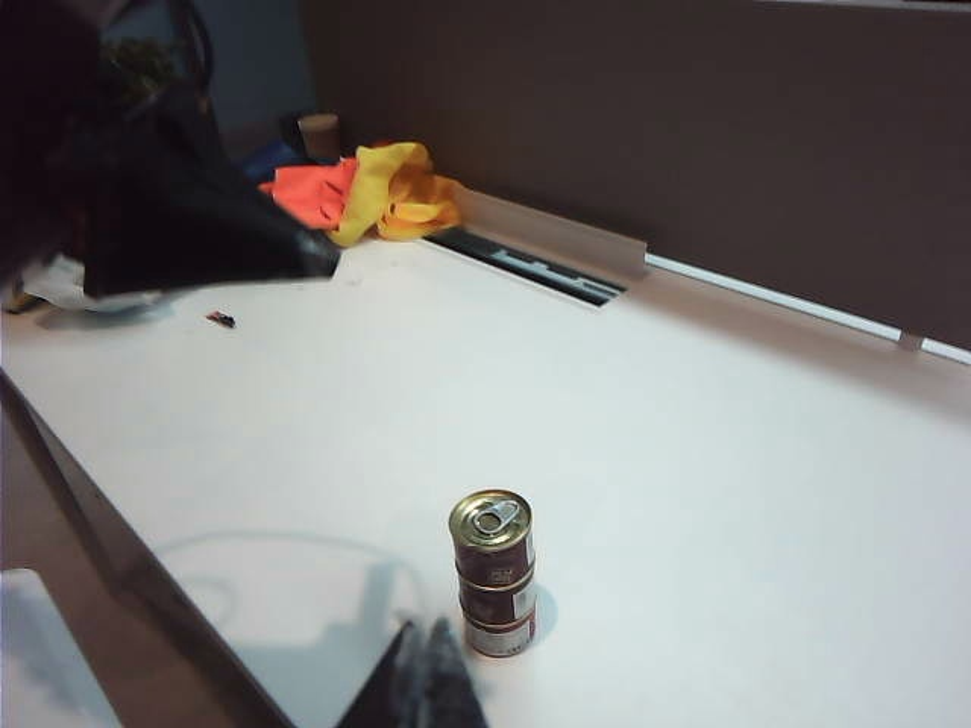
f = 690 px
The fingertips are 35.5 cm off the work surface.
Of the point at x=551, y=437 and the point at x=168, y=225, the point at x=168, y=225 is higher.
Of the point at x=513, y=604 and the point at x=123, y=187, the point at x=513, y=604 is lower.
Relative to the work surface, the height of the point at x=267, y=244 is 33.7 cm.
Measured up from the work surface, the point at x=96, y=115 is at 38.3 cm.
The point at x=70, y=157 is 37.8 cm above the work surface.
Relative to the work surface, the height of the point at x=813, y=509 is 0.0 cm.
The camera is 43.9 cm above the work surface.
